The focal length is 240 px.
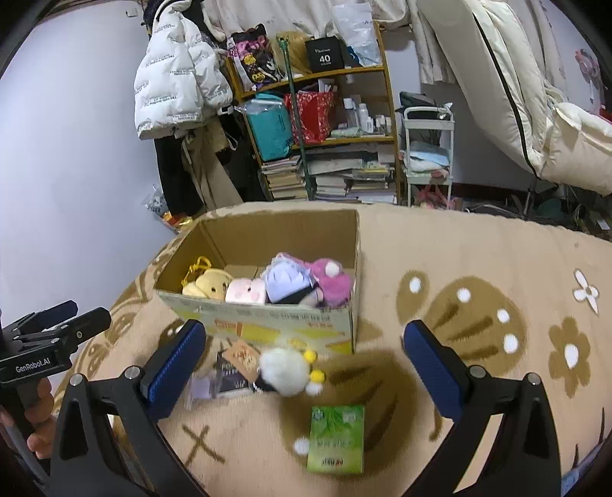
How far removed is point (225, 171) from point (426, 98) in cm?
100.9

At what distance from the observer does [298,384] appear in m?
0.224

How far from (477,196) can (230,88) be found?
146.5 centimetres

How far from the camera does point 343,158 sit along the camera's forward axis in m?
1.076

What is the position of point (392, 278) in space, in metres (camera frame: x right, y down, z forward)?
(0.130, 0.036, 0.334)

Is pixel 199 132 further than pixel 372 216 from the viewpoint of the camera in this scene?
Yes

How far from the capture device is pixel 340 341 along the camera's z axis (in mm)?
235

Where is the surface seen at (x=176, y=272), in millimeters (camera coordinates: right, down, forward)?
(-181, 26, 297)

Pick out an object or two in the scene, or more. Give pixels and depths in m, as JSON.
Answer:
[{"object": "pink plush", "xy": [244, 290], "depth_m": 0.284}, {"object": "lavender-haired doll", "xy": [287, 281], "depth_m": 0.252}, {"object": "green tissue pack", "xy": [337, 439], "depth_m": 0.170}, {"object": "cardboard box", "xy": [267, 317], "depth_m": 0.222}, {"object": "magenta plush", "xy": [330, 281], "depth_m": 0.284}, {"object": "yellow plush", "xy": [208, 285], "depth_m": 0.296}]

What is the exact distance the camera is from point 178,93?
0.659 metres

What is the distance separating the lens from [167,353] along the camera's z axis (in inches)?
2.94

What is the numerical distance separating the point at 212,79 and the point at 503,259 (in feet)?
3.799

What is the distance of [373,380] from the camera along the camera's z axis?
0.232 meters

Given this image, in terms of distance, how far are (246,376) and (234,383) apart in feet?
0.058

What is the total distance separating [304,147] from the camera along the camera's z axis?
3.334ft

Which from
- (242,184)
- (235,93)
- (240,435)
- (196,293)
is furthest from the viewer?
(242,184)

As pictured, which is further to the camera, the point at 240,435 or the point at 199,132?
the point at 199,132

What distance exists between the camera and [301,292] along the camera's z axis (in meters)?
0.250
